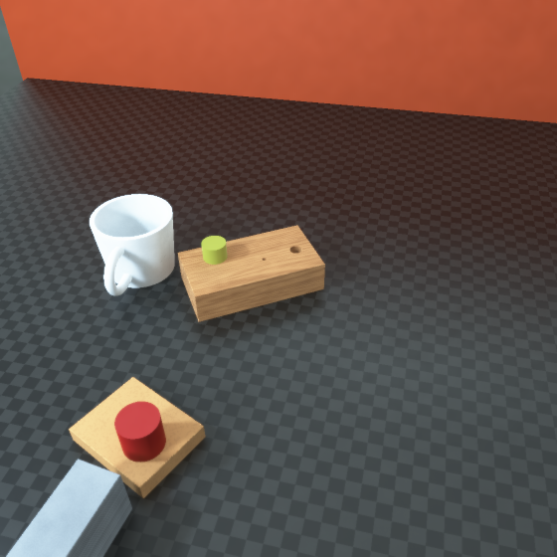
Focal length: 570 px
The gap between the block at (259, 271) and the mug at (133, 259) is 0.4 inches.
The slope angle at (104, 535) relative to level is 90°.
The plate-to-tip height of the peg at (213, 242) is 0.7 inches.
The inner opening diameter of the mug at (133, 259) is 3.0 inches.
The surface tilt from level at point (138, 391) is 0°.
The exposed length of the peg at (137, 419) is 1.2 inches.
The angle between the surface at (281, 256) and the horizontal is 0°.
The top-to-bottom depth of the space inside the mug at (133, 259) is 2.6 inches.
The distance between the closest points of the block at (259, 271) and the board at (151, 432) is 3.8 inches.
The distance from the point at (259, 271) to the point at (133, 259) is 5.2 inches.
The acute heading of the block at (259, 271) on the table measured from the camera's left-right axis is 21°.
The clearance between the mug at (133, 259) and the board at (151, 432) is 4.0 inches.
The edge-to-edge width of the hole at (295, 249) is 0.5 inches.
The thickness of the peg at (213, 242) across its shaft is 1.0 inches.
